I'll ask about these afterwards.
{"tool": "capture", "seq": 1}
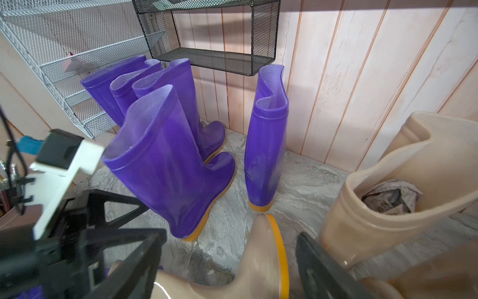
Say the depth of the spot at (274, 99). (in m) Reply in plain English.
The distance from the camera to the spot at (274, 99) is 0.228 metres.

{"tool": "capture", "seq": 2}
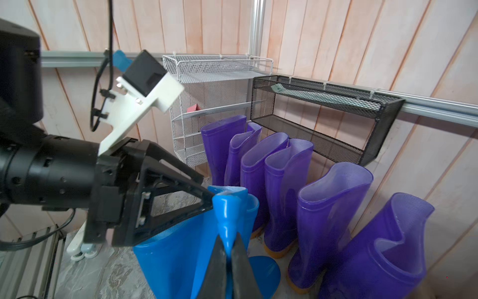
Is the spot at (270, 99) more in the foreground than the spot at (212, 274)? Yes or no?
no

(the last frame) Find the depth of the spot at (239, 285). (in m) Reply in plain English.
The camera is separated from the spot at (239, 285) by 0.060 metres.

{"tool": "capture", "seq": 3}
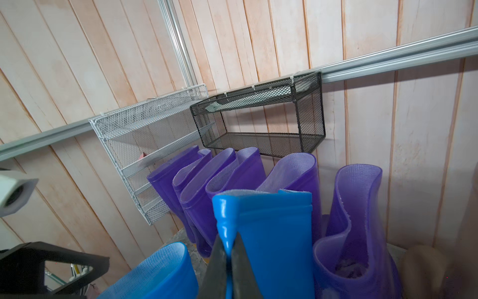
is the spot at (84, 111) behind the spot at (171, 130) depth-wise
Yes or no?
no

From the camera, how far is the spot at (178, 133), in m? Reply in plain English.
The distance between the lens and the spot at (178, 133) is 0.646 metres.

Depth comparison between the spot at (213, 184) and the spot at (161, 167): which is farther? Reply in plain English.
Depth comparison of the spot at (213, 184) and the spot at (161, 167): the farther is the spot at (161, 167).

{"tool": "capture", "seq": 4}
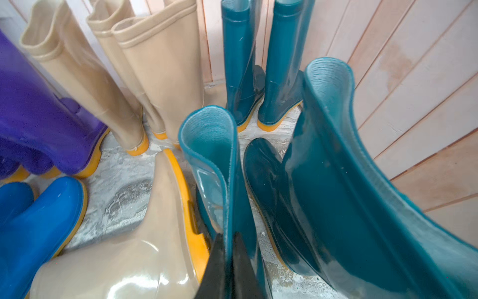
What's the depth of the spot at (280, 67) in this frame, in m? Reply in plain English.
The z-distance from the camera to the spot at (280, 67) is 0.297 metres.

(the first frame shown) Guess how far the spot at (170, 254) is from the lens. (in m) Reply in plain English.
Relative to the camera, the spot at (170, 254) sits at a depth of 0.355 metres.

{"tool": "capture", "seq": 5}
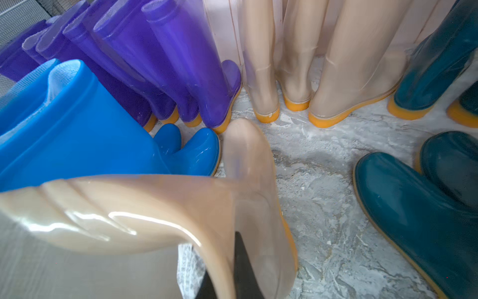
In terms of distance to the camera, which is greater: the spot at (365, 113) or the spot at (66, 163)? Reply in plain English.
Comparing how far the spot at (365, 113) and the spot at (66, 163) are from the camera, the farther is the spot at (365, 113).

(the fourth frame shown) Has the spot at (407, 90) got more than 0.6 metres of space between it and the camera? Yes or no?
no

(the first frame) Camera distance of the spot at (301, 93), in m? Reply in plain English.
The distance between the lens and the spot at (301, 93) is 0.450 metres.

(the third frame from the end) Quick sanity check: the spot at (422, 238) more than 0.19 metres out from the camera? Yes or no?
yes

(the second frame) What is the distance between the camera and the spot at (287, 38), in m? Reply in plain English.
In camera coordinates, the spot at (287, 38) has a depth of 0.564 metres.

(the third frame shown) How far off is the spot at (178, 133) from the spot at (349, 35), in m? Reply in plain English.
In the real scene, the spot at (349, 35) and the spot at (178, 133) are separated by 0.560 metres, point to point.

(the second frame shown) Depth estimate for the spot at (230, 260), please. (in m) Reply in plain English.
The photo places the spot at (230, 260) at a depth of 0.075 metres.

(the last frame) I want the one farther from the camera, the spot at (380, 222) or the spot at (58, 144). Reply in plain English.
Comparing the spot at (380, 222) with the spot at (58, 144), the object at greater depth is the spot at (380, 222).

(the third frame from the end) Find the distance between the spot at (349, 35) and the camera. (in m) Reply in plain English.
The depth of the spot at (349, 35) is 0.325 metres.

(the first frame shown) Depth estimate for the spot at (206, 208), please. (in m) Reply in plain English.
The spot at (206, 208) appears at a camera distance of 0.385 metres.

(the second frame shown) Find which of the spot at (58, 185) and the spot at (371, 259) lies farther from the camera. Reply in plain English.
Comparing the spot at (371, 259) and the spot at (58, 185), the more distant object is the spot at (371, 259).

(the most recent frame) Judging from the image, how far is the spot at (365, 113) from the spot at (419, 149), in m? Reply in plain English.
The direct distance between the spot at (365, 113) and the spot at (419, 149) works out to 0.109 metres.

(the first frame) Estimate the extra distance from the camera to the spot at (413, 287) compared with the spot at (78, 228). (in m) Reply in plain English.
The range offset of the spot at (413, 287) beyond the spot at (78, 228) is 0.066 metres.

